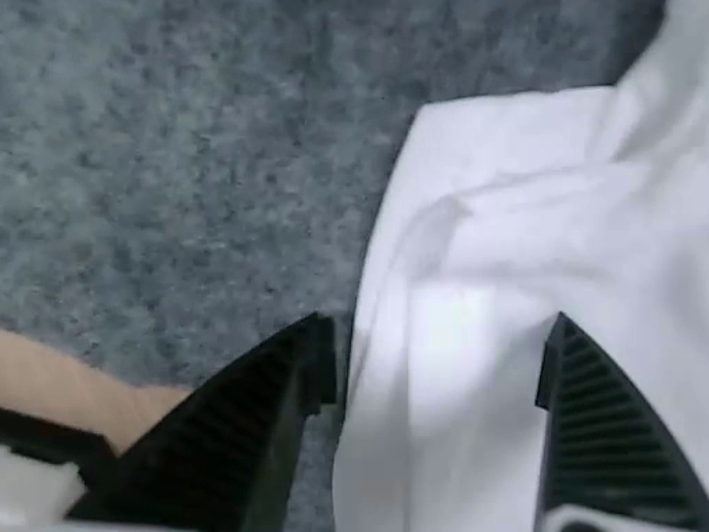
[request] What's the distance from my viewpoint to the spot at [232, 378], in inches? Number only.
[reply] 4.3
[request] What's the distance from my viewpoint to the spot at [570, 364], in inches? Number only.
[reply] 4.3
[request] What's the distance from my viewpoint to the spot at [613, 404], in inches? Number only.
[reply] 3.9
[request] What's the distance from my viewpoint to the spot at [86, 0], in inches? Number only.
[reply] 4.0
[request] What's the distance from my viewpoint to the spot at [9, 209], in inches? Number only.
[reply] 4.8
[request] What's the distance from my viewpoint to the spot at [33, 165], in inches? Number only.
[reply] 4.6
